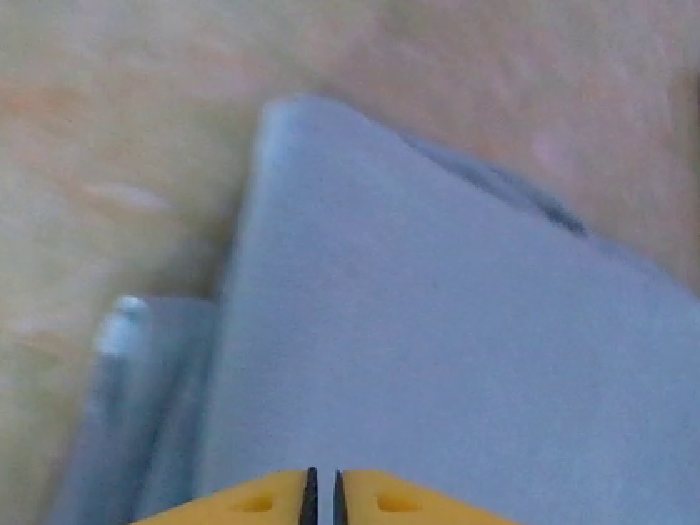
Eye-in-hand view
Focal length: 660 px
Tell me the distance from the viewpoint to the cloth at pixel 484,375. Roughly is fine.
25 cm
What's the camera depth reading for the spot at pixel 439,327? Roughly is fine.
24 cm
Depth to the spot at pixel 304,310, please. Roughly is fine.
21 cm
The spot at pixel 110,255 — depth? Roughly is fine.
22 cm
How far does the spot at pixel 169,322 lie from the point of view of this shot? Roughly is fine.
22 cm
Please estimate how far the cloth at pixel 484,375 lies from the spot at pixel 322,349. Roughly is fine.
7 cm
